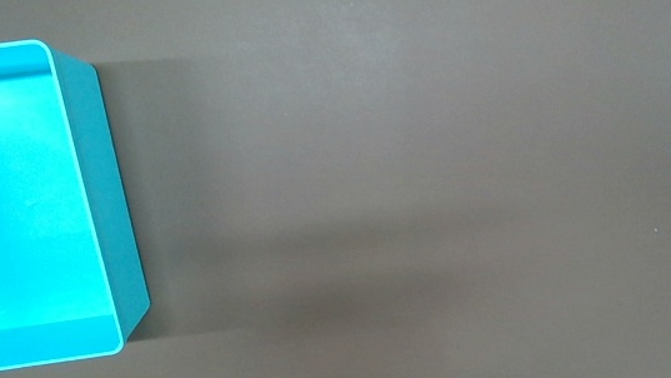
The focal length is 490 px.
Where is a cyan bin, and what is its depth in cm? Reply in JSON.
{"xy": [111, 229], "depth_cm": 51.1}
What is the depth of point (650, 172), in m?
0.60
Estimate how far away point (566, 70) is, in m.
0.56
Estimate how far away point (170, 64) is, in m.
0.53
